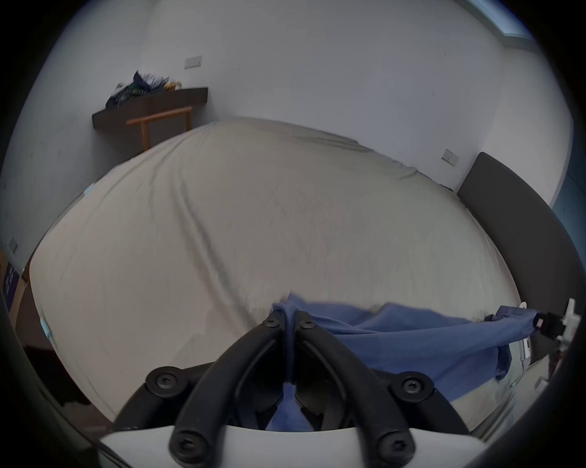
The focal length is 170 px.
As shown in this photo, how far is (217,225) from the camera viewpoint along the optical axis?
0.291 m

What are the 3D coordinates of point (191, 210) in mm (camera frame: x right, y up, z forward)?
(-199, 49, 303)

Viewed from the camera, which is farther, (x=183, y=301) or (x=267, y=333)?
(x=183, y=301)

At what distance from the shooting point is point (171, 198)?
0.315m

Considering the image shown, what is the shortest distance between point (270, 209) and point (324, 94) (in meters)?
1.072

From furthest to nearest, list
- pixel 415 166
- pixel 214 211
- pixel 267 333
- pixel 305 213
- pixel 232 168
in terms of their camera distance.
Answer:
1. pixel 415 166
2. pixel 232 168
3. pixel 305 213
4. pixel 214 211
5. pixel 267 333

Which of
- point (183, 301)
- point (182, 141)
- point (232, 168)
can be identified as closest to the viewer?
point (183, 301)

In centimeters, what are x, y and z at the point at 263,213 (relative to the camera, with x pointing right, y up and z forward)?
(-5.8, 4.2, 33.9)

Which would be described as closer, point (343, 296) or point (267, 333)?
point (267, 333)

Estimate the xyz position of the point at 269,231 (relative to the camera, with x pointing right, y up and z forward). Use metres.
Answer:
(-0.042, 0.006, 0.307)

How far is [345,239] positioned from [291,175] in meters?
0.260

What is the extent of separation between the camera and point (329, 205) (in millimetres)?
409

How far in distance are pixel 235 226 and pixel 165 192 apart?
0.699 feet

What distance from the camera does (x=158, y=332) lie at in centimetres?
14.8

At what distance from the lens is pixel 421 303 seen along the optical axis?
256 mm

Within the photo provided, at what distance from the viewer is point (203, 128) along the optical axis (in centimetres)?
74.3

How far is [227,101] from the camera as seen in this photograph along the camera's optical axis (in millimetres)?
999

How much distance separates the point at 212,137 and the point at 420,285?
0.886m

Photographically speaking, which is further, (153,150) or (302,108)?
(302,108)

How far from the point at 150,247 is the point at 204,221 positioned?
10.8 cm

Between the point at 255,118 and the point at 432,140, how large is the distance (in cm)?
134.9

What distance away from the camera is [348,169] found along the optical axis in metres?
0.632

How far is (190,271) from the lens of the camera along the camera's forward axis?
0.217 metres
